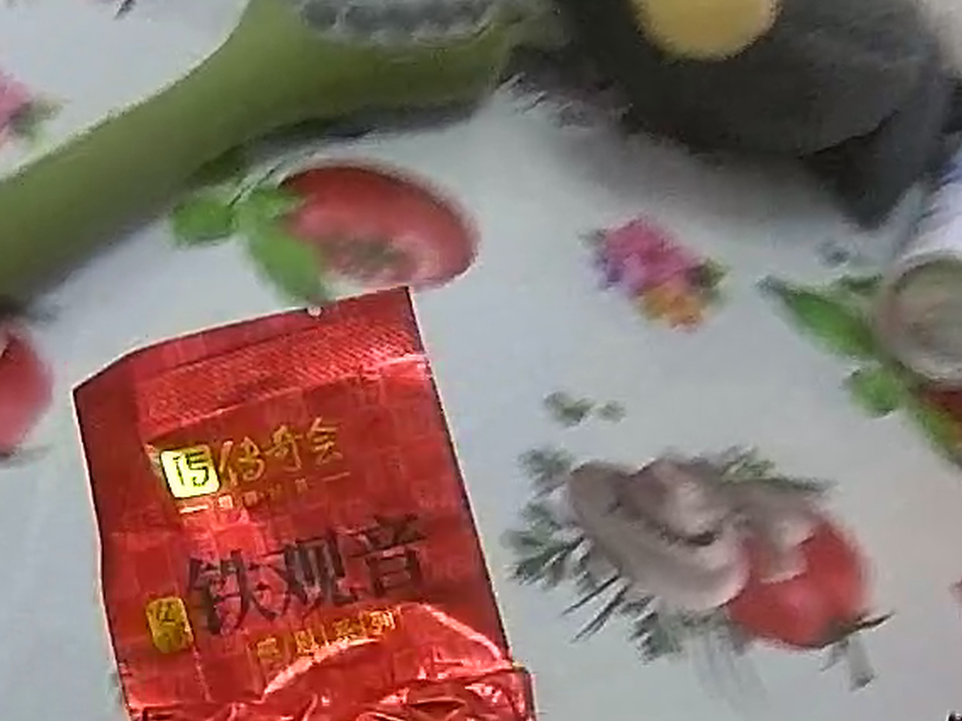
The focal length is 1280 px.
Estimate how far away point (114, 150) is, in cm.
37.7
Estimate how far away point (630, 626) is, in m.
0.340
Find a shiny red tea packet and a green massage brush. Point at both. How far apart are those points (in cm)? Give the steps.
Shiny red tea packet: at (329, 701), depth ≈ 16.4 cm
Green massage brush: at (358, 19), depth ≈ 44.0 cm
Gap in the image plane ≈ 19.4 cm
Depth gap = 44.0 − 16.4 = 27.6 cm
Distance = √(gap in the image plane² + depth gap²) = √(19.4² + 27.6²) = 33.7 cm
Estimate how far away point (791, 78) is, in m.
0.453
